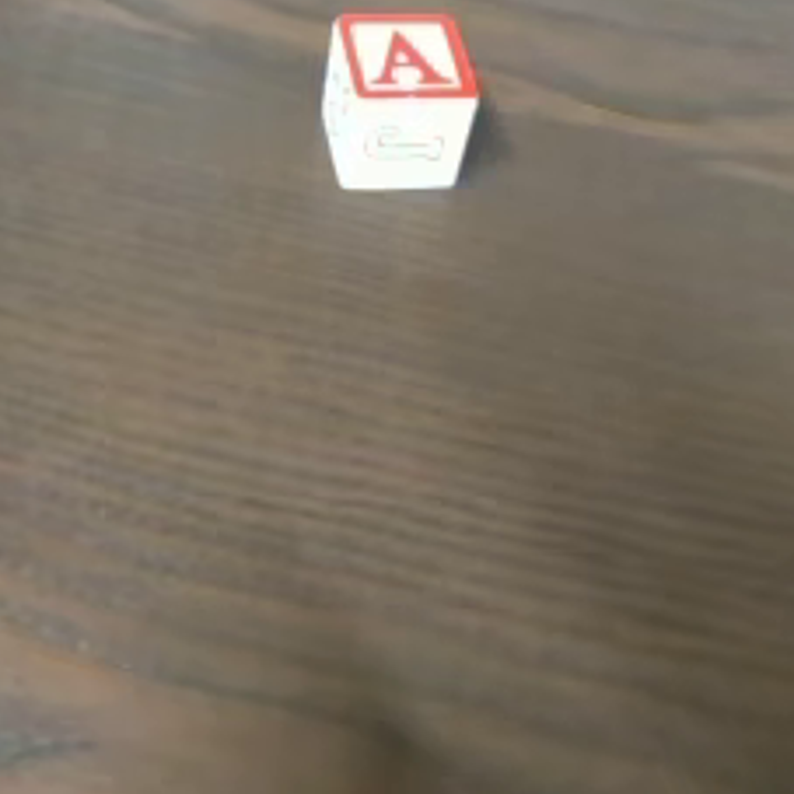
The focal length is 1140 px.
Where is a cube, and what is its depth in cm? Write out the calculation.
Position in the image: (397, 75)
Edges: (400, 15), (400, 187)
Size in the image = 187 − 15 = 172 px
Physical size ≈ 4.0 cm
Distance = focal length × physical size ÷ size in the image = 1140 × 4.0 ÷ 172 = 26.5 cm
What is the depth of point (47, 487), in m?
0.218
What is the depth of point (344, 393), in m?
0.243
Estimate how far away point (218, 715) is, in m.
0.199
